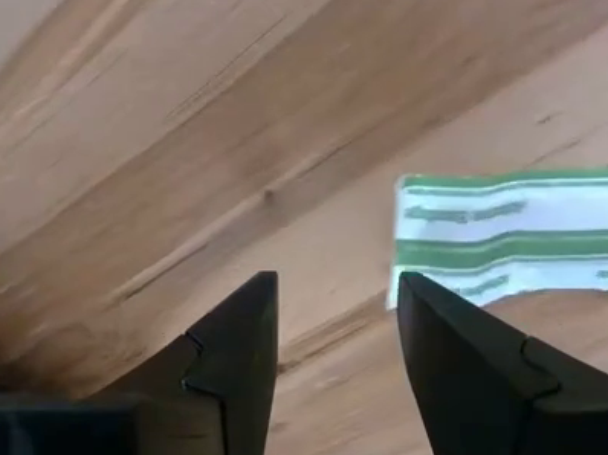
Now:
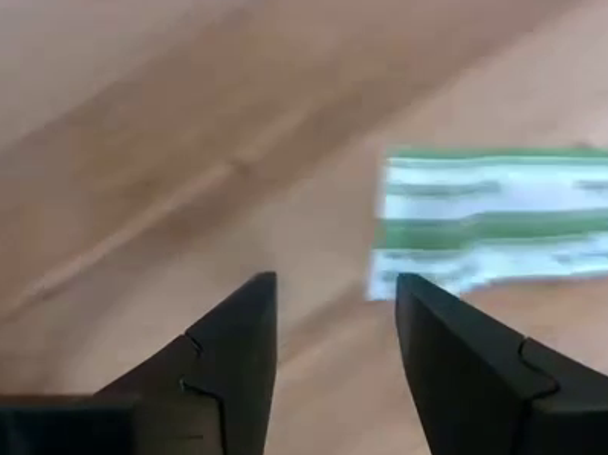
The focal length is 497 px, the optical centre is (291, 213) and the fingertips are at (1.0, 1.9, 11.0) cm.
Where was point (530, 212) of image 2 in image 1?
[568, 231]
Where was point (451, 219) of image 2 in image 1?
[475, 239]
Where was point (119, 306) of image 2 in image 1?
[184, 304]
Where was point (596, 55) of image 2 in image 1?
out of view
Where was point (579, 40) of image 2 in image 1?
[607, 63]
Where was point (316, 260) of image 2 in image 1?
[341, 275]
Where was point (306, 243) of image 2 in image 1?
[331, 260]
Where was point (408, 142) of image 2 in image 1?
[422, 172]
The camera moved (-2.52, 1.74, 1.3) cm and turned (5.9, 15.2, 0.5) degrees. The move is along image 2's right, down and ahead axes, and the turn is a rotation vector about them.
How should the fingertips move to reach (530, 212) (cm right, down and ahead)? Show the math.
Match in image 1: (568, 231)
Lens distortion: small
With the camera's turn undone = (568, 231) rotated by (-5.9, -15.2, -0.5) degrees = (416, 277)
Disparity in x = 416 − 530 = -114 px
Pixels from centre = 416 − 291 = 125 px
Depth = (focal length × move right − pixels from centre × move ahead) / disparity = (497 × (-2.52) − 125 × 1.3) / (-114) = (-1252.44 − 162.5) / (-114) = -1414.94 / (-114) = 12.4 cm
Right of the camera = (x − centre x) × depth / focal length = (530 − 291) × 12.4 / 497 = 6.0 cm
Down from the camera = (y − centre y) × depth / focal length = (212 − 213) × 12.4 / 497 = 0.0 cm
From the fingertips = (right, down, depth) − fingertips = (6.0, 0.0, 12.4) − (1.0, 1.9, 11.0) = (5.0, -1.9, 1.4) cm
Between the fingers? no
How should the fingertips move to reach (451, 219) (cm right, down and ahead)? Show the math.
Match in image 1: (475, 239)
Lens distortion: small
With the camera's turn undone = (475, 239) rotated by (-5.9, -15.2, -0.5) degrees = (337, 287)
Disparity in x = 337 − 451 = -114 px
Pixels from centre = 337 − 291 = 46 px
Depth = (focal length × move right − pixels from centre × move ahead) / disparity = (497 × (-2.52) − 46 × 1.3) / (-114) = (-1252.44 − 59.8) / (-114) = -1312.24 / (-114) = 11.5 cm
Right of the camera = (x − centre x) × depth / focal length = (451 − 291) × 11.5 / 497 = 3.7 cm
Down from the camera = (y − centre y) × depth / focal length = (219 − 213) × 11.5 / 497 = 0.1 cm
From the fingertips = (right, down, depth) − fingertips = (3.7, 0.1, 11.5) − (1.0, 1.9, 11.0) = (2.7, -1.8, 0.5) cm
Between the fingers? maybe
